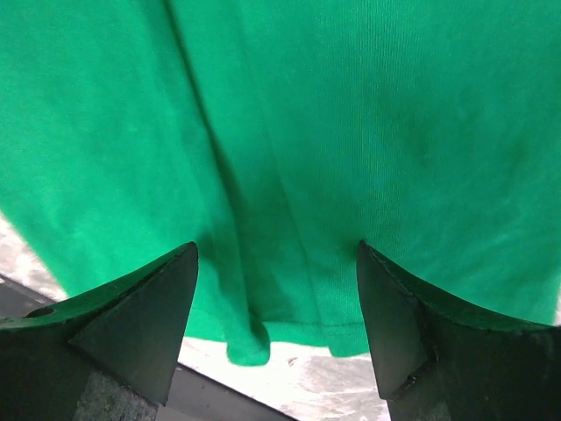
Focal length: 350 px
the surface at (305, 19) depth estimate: 9.7 cm
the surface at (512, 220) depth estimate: 12.8 cm
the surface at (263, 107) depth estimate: 11.7 cm
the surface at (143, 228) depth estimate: 16.3 cm
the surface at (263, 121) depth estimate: 12.0 cm
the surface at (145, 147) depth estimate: 13.6 cm
